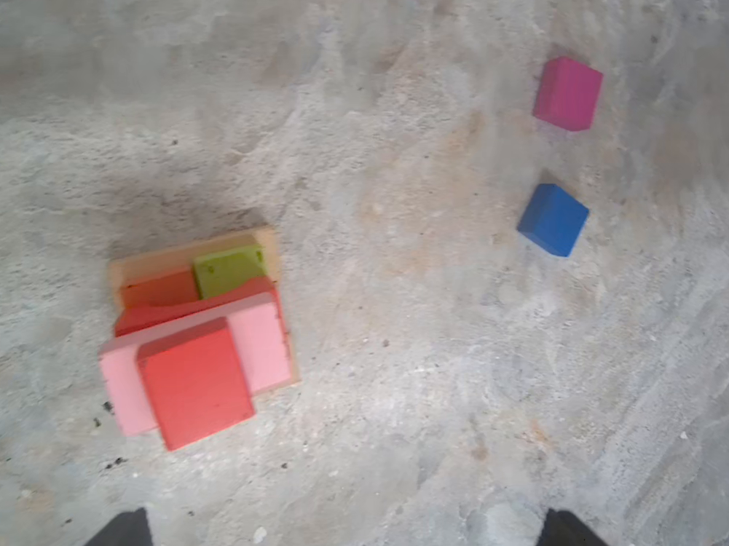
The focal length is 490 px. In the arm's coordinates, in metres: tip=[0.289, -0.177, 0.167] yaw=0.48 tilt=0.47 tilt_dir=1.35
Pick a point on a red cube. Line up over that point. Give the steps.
Red cube: pixel (196, 382)
Spot straight below the gripper: (269, 377)
Gap right in the picture ≈ -0.025 m
Gap up in the picture ≈ 0.006 m
Picture right, in the arm's axes = (cos(yaw), sin(yaw)) = (cos(0.48), sin(0.48)) = (0.887, 0.462)
Picture up, in the arm's axes = (-sin(yaw), cos(yaw)) = (-0.462, 0.887)
Move = gap right * picture right + gap up * picture up = -0.025 * (0.887, 0.462) + 0.006 * (-0.462, 0.887) = (-0.025, -0.006) m
New position = tip + move = (0.289, -0.177) + (-0.025, -0.006) = (0.264, -0.183) m
Distance to move = sqrt((-0.025)^2 + (-0.006)^2) = 0.026 m
Lined up before moving (within 0.02 m)? 0.026 >= 0.02, so no
